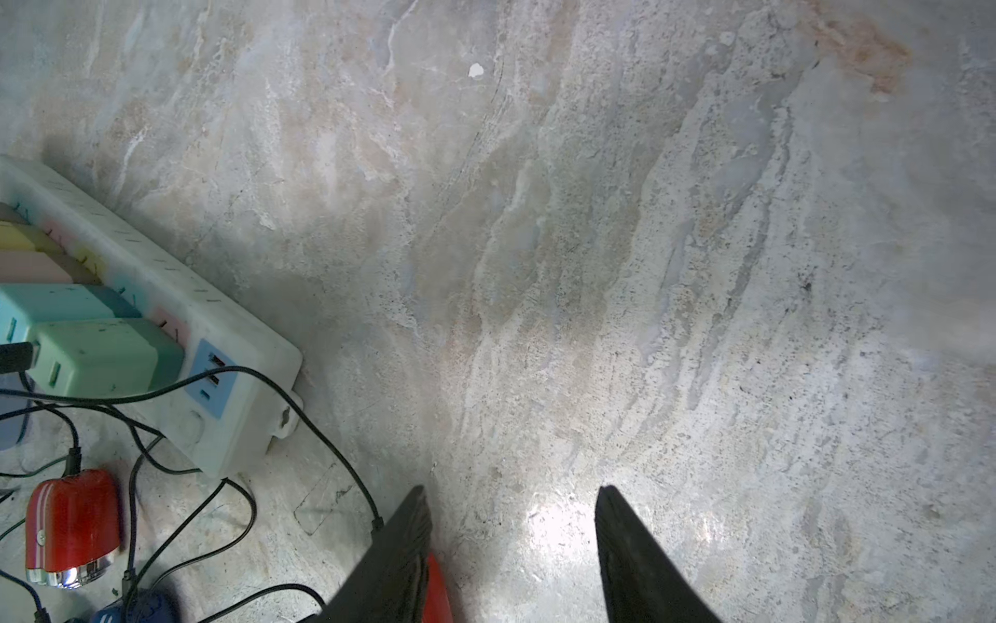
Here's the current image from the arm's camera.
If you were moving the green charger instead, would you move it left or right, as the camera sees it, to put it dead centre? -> right
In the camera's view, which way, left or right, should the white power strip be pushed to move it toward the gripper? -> right
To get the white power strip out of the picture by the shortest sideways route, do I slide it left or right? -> left
